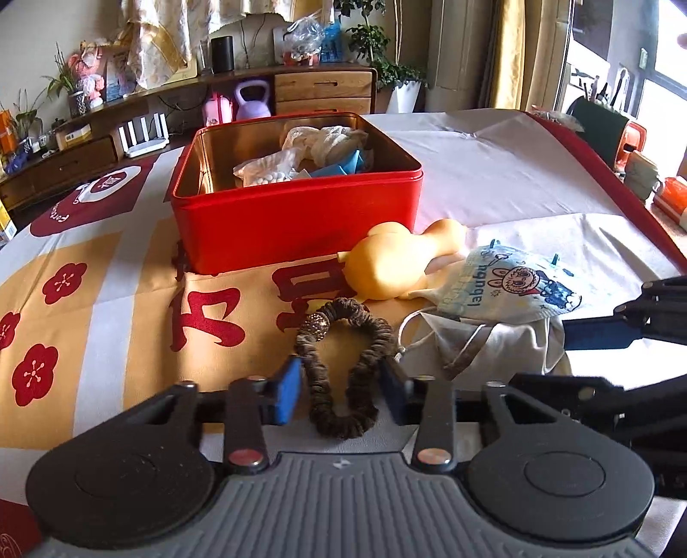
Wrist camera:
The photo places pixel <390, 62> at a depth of 141.3 cm.
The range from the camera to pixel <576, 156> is 39.8 cm.
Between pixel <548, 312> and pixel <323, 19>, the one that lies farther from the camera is pixel <323, 19>.
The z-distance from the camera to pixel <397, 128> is 49.0 cm.
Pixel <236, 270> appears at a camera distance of 22.4 cm.
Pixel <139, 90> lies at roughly 120.2 cm from the camera.
